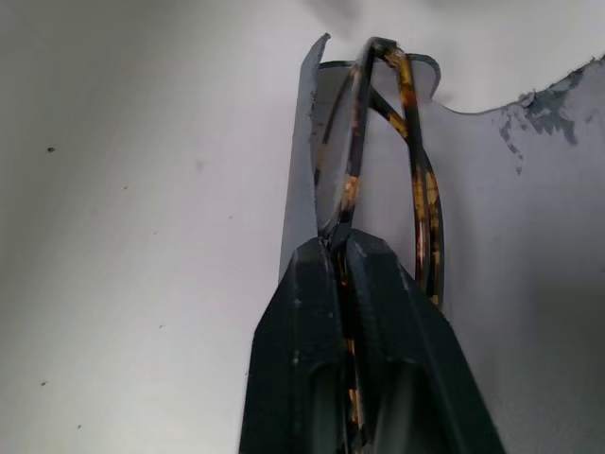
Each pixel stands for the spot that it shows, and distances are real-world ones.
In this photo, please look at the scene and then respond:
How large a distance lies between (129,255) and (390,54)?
0.115m

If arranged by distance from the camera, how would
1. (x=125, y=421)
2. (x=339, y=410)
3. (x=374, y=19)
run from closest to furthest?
1. (x=339, y=410)
2. (x=125, y=421)
3. (x=374, y=19)

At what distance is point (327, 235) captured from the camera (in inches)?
3.61

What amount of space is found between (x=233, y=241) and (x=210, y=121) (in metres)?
0.057

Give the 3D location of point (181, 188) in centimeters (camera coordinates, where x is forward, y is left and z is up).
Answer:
(15.1, 4.7, 1.5)

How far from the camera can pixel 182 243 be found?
0.469ft

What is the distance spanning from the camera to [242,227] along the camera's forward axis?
145 mm

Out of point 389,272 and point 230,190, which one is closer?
point 389,272

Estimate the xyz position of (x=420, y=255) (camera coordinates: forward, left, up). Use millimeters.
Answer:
(116, -38, -9)

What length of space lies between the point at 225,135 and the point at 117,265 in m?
0.068

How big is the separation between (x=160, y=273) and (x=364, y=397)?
0.097 meters

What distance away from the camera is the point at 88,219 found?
146 millimetres

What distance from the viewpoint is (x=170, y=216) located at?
147mm

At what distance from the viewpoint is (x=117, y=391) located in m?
0.122

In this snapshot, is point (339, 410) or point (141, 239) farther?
point (141, 239)

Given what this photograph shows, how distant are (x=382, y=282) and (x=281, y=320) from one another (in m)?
0.020

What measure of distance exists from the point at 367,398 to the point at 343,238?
37 mm

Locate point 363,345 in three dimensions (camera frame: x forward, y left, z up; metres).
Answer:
(0.064, -0.011, -0.020)

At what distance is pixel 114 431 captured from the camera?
4.63 inches

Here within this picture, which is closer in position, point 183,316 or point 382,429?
point 382,429

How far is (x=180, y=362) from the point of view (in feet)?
0.415

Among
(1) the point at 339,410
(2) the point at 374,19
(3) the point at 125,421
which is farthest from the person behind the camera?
(2) the point at 374,19

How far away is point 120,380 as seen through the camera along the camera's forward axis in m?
0.123
